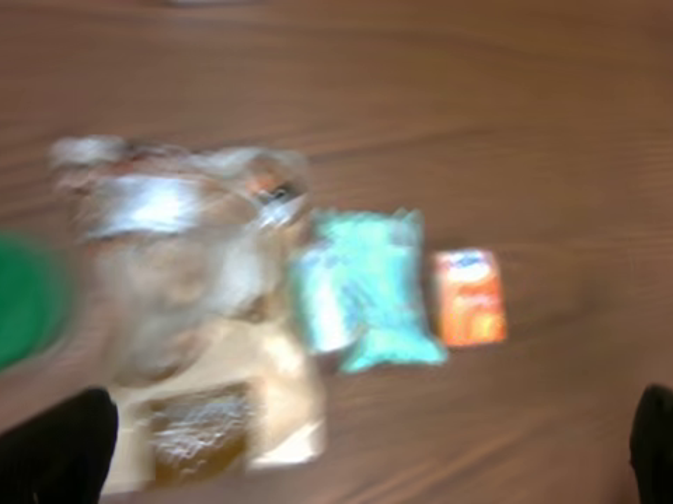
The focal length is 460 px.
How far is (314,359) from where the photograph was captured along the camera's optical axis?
0.34 meters

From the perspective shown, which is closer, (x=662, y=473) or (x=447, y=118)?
(x=662, y=473)

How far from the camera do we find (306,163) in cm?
37.2

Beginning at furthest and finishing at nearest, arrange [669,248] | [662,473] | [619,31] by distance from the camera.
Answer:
[619,31] > [669,248] > [662,473]

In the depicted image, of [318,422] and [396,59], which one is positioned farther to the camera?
[396,59]

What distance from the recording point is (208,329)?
0.989 feet

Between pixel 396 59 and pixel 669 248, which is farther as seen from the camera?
pixel 669 248

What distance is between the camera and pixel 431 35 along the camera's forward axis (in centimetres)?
44.5

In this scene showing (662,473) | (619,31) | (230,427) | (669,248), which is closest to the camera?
(662,473)

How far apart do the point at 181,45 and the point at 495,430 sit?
1.317 feet

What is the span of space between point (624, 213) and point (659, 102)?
178 millimetres

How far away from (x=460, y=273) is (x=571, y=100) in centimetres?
27.7

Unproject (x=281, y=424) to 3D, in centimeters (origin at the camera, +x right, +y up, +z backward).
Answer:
(-3.7, -11.6, -30.7)

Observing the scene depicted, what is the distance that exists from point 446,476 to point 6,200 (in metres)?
0.37

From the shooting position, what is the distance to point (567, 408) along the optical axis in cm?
39.8

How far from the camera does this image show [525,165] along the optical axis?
0.45 meters

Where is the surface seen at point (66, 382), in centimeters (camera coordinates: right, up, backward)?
(-16.7, -8.1, -28.8)

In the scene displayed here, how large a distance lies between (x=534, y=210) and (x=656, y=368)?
0.677 feet

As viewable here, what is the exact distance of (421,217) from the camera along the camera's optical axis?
0.40 m

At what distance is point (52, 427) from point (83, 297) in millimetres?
252

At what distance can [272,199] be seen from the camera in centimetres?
32.5

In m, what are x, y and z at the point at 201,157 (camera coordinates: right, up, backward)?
(-0.094, 0.066, -0.322)

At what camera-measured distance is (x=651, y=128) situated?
1.718 ft
